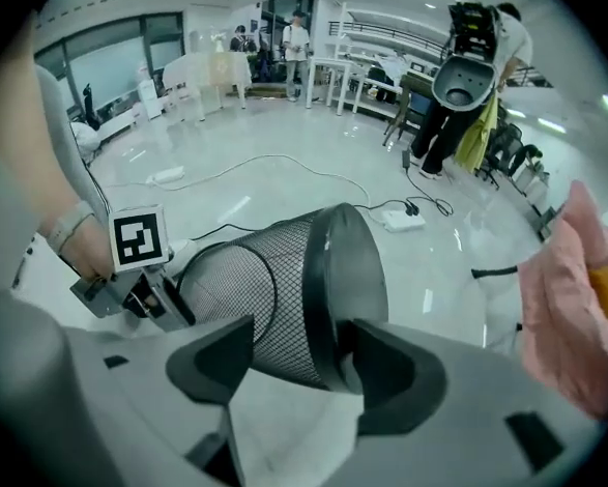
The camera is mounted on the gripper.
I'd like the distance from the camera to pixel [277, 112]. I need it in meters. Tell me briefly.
Pixel [277, 112] is at a depth of 1.612 m.
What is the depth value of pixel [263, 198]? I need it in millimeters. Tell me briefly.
Measured from the camera, pixel [263, 198] is 613 mm away.
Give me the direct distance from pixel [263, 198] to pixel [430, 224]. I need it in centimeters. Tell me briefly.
The distance of pixel [263, 198] from pixel [430, 224] is about 79.2 cm.
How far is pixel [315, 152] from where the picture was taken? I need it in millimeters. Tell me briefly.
Looking through the camera, pixel [315, 152] is about 916 mm away.
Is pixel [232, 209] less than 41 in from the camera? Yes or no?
yes
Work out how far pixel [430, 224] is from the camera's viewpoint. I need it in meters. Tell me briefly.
Relative to the camera, pixel [430, 224] sits at a depth of 0.646 m.
